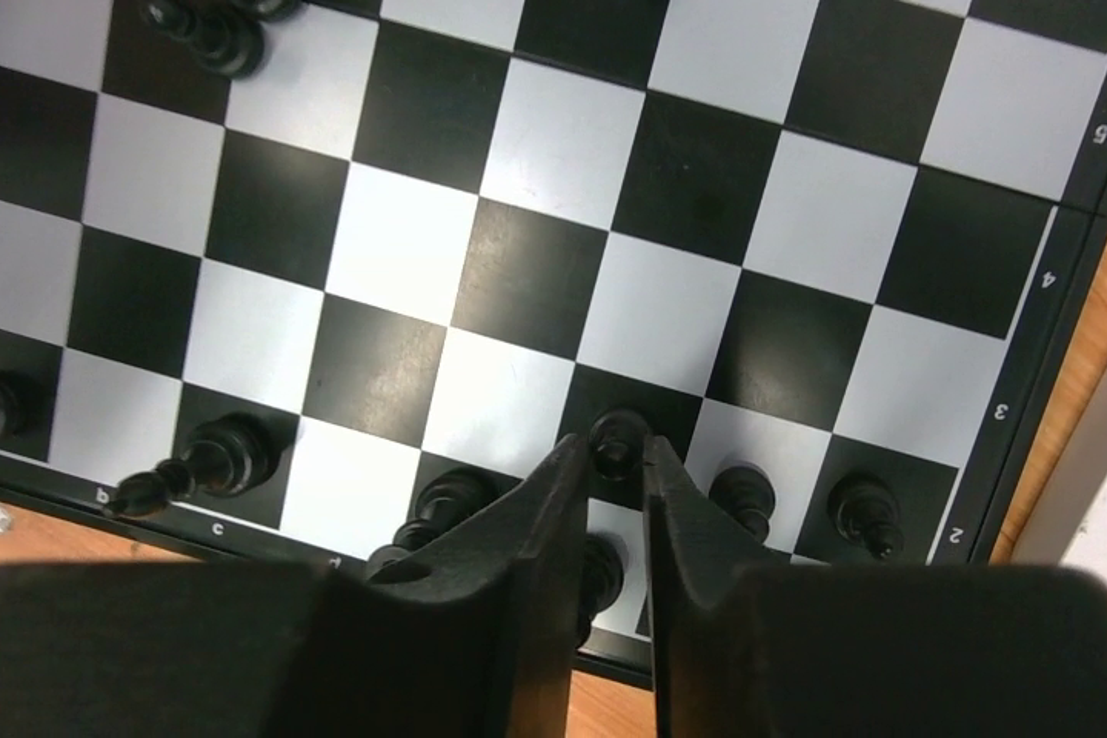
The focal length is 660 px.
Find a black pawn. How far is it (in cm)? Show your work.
Position in the image: (861, 503)
Edge pixels: (837, 485), (902, 550)
Apparent span = √((902 - 837)² + (550 - 485)²) = 92 px
True span ≈ 2.0 cm
Distance = focal length · true span / apparent span = 660 · 2.0 / 92 = 14.3 cm
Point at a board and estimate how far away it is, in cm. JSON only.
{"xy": [731, 216], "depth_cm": 15.1}
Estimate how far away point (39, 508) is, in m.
0.17
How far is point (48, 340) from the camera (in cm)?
16.5
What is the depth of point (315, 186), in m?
0.16
